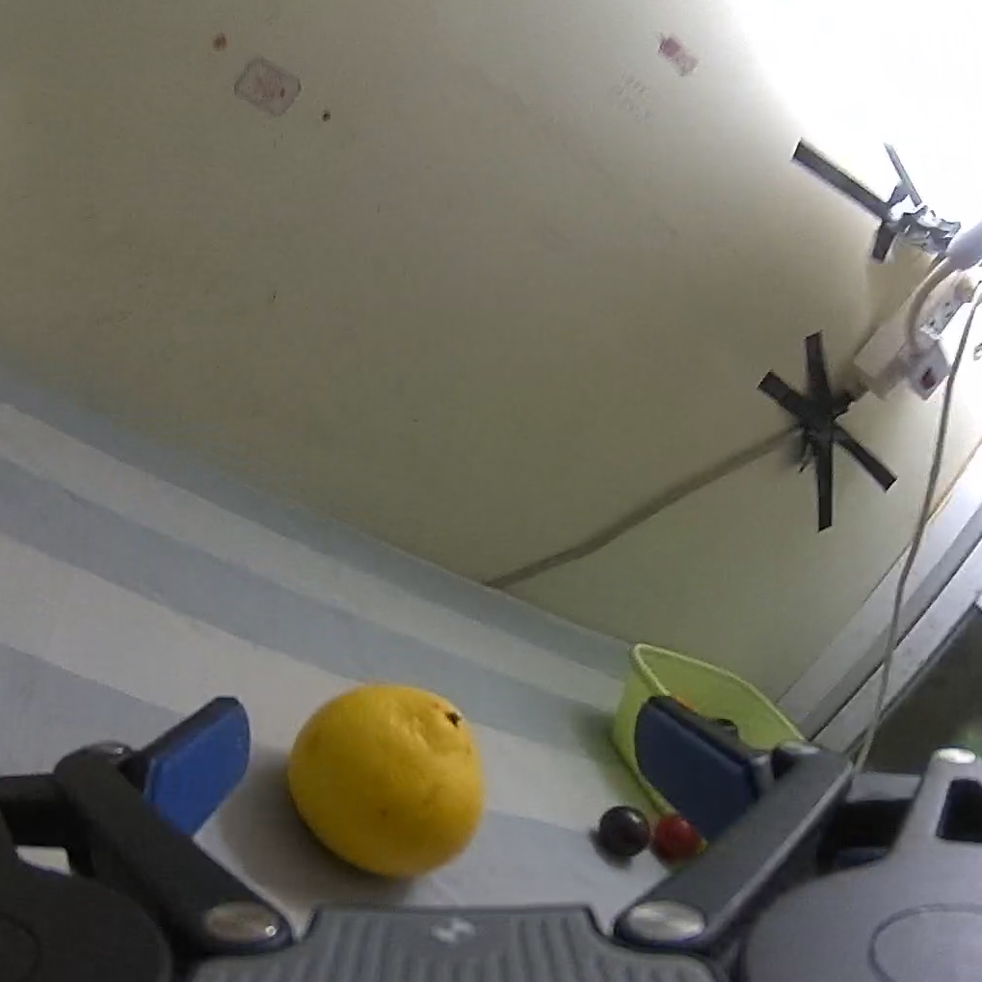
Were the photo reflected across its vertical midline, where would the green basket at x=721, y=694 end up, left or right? Left.
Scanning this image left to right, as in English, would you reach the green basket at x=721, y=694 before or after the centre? After.
